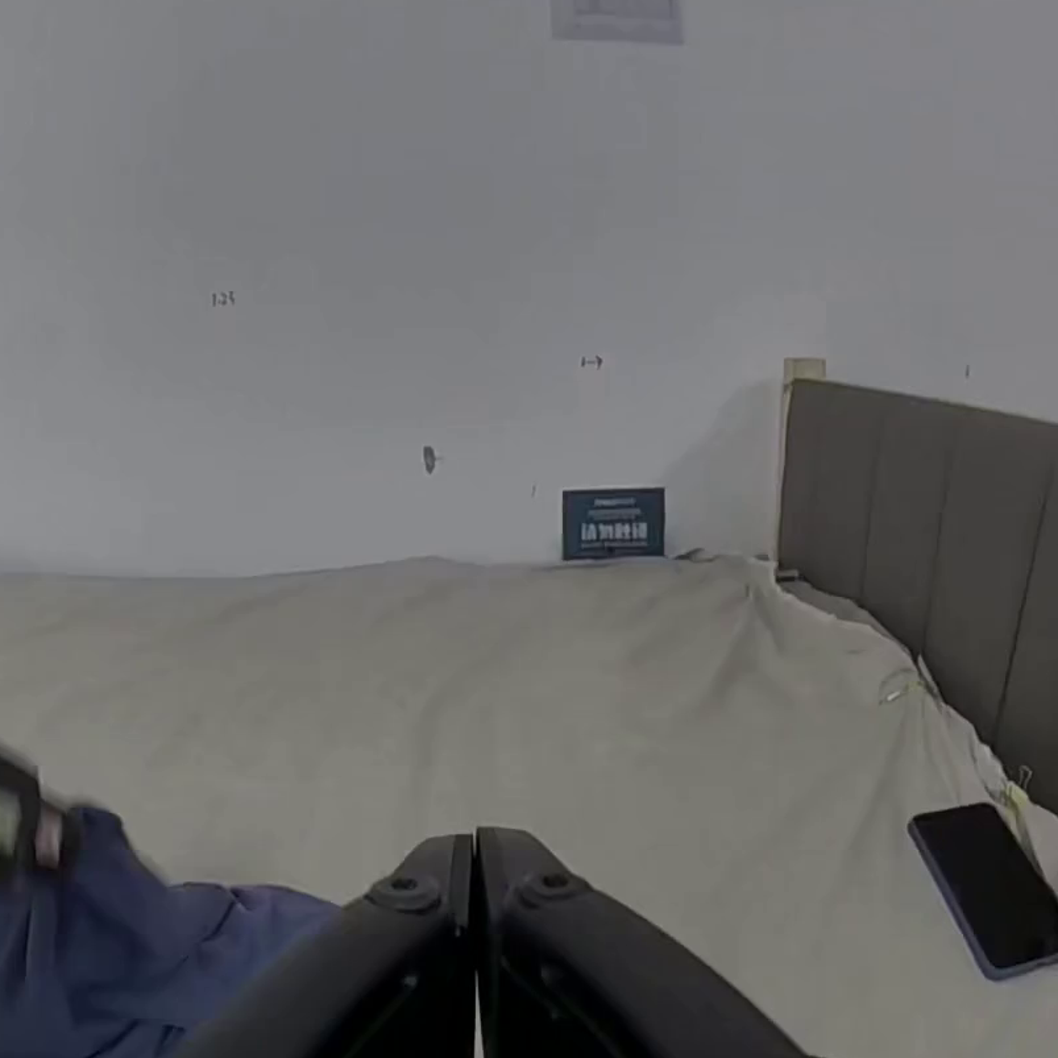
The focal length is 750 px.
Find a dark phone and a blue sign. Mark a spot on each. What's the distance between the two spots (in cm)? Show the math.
Dark phone: pixel (984, 874), depth ≈ 41.6 cm
Blue sign: pixel (598, 523), depth ≈ 126.0 cm
Offset in the image plane ≈ 29.2 cm
Depth offset = 126.0 - 41.6 = 84.4 cm
Total distance = √(offset in the image plane² + depth offset²) = √(29.2² + 84.4²) = 89.3 cm
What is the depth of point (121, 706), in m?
0.72
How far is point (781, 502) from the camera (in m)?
1.13
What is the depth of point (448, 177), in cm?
112.7
